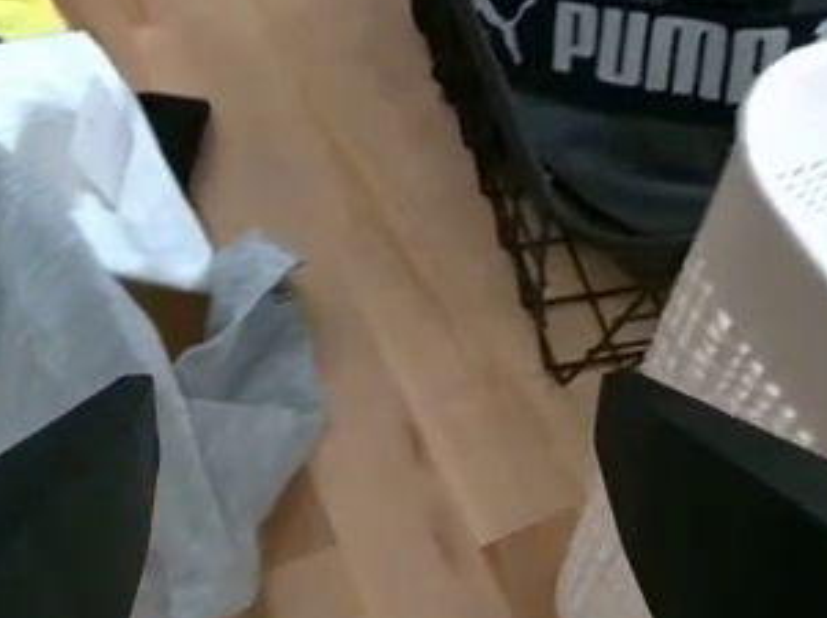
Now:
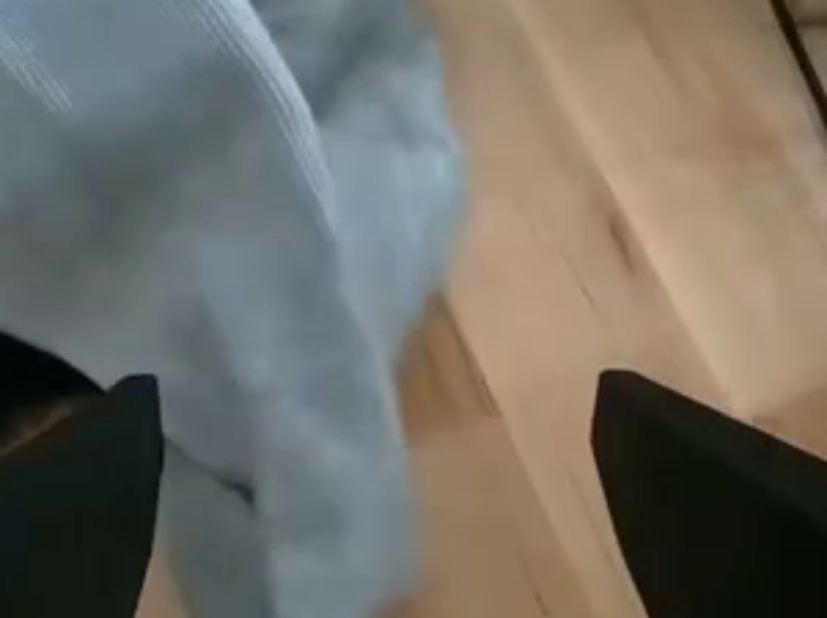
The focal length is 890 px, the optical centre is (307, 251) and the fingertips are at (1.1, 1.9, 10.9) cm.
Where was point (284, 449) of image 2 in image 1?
[175, 548]
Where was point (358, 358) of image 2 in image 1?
[206, 507]
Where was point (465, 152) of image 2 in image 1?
[328, 396]
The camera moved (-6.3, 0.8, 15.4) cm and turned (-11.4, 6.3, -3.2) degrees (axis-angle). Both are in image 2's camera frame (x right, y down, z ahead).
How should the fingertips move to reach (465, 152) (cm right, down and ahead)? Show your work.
Match in image 1: (328, 396)
Lens distortion: small
Corrected for the turn = (328, 396) rotated by (11.4, -6.3, 3.2) degrees = (227, 216)
Shift in x = 227 - 465 = -238 px
Pixels from centre = 227 - 307 = -80 px
Depth = (focal length × move right - pixels from centre × move ahead) / shift = (890 × (-6.3) - (-80) × 15.4) / (-238) = (-5607 - (-1232)) / (-238) = -4375 / (-238) = 18.4 cm
Right of the camera = (x - centre x) × depth / focal length = (465 - 307) × 18.4 / 890 = 3.3 cm
Down from the camera = (y - centre y) × depth / focal length = (152 - 251) × 18.4 / 890 = -2.0 cm
From the fingertips = (right, down, depth) - fingertips = (3.3, -2.0, 18.4) - (1.1, 1.9, 10.9) = (2.2, -3.9, 7.5) cm
Between the fingers? no
